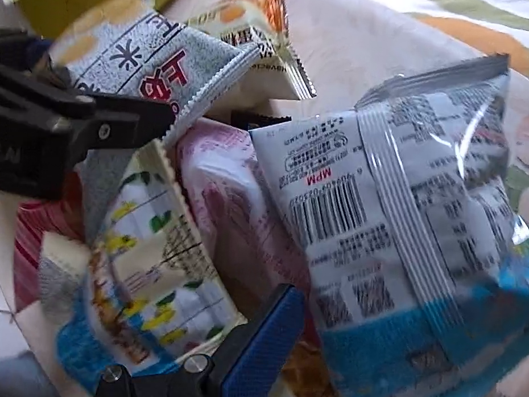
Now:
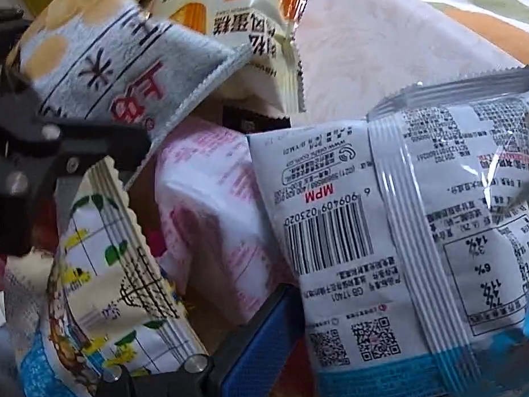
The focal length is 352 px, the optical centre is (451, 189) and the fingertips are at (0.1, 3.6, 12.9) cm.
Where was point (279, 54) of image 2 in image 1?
[279, 57]
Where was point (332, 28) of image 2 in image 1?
[320, 41]
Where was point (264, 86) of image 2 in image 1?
[275, 83]
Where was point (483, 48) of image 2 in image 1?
[454, 47]
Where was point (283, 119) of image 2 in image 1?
[285, 117]
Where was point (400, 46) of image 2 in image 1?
[381, 52]
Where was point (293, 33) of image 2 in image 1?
[287, 41]
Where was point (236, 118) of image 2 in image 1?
[244, 121]
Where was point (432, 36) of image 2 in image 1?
[408, 40]
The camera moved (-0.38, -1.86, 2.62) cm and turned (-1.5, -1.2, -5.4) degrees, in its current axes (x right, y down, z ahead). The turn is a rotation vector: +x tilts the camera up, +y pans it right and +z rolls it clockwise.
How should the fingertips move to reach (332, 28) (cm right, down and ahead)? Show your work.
Match in image 1: (320, 41)
Lens distortion: too large to triangulate
Depth ≈ 19.1 cm
Right of the camera ≈ -7.3 cm
Down from the camera ≈ -9.9 cm
Offset = (right, down, depth) − fingertips = (-7.3, -9.9, 19.1) − (0.1, 3.6, 12.9) = (-7.4, -13.5, 6.2) cm
Would the fingertips close on that exact spot? no
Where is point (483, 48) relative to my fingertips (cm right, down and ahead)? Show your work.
Match in image 1: (454, 47)
Lens distortion: too large to triangulate
Depth ≈ 21.1 cm
Right of the camera ≈ 2.0 cm
Down from the camera ≈ -9.0 cm
Offset = (right, down, depth) − fingertips = (2.0, -9.0, 21.1) − (0.1, 3.6, 12.9) = (1.9, -12.6, 8.2) cm
Would the fingertips close on that exact spot? no
